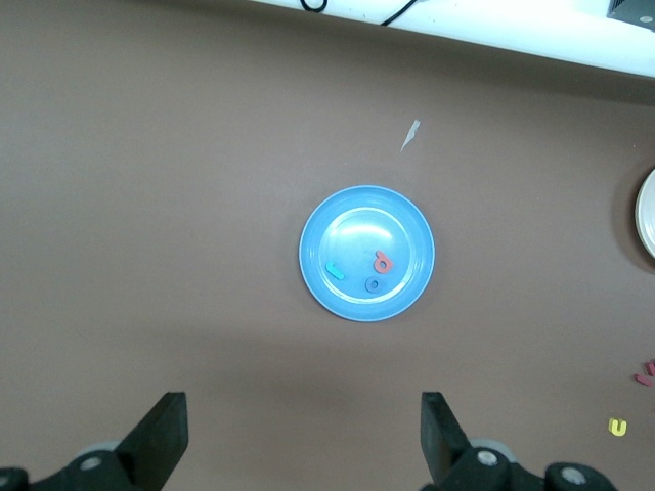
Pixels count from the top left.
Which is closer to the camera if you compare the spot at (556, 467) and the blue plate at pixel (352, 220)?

the spot at (556, 467)

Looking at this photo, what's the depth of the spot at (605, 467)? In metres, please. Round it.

approximately 0.62m

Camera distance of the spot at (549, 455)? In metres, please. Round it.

approximately 0.62m

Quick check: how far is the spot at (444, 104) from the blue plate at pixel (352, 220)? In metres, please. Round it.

approximately 0.23m

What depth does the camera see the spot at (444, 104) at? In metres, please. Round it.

approximately 0.61m

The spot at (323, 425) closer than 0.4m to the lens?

no

